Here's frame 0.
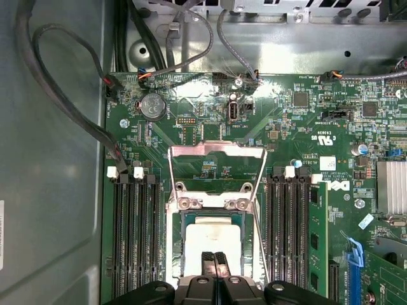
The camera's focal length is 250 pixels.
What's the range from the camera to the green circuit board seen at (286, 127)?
8.2 in.
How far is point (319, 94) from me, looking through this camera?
8.2 in.
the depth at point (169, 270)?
7.9 in.
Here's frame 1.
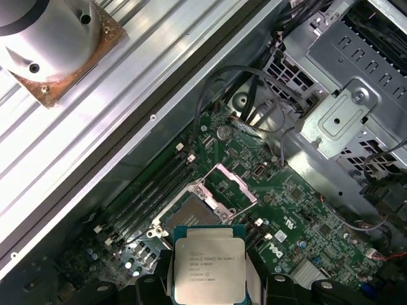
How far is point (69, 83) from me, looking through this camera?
13.8 in.
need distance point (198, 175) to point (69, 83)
8.8 in.
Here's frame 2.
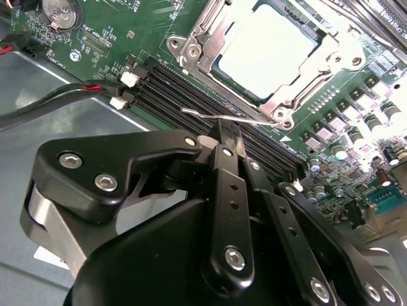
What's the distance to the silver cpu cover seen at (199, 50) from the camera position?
5.9 in.
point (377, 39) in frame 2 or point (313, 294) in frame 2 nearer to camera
Point (313, 294) in frame 2.
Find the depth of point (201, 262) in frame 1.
5.7 in.
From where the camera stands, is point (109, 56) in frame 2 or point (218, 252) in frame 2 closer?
Point (218, 252) in frame 2.
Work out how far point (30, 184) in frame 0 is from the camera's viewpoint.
4.9 in.
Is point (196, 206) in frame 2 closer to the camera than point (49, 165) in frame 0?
Yes.
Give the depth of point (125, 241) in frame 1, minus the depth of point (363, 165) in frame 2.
5.0 in.
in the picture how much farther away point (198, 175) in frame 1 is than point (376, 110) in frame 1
3.0 in.
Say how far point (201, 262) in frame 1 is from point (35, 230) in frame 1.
4.8 in.
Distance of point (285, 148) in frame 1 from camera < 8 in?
No.
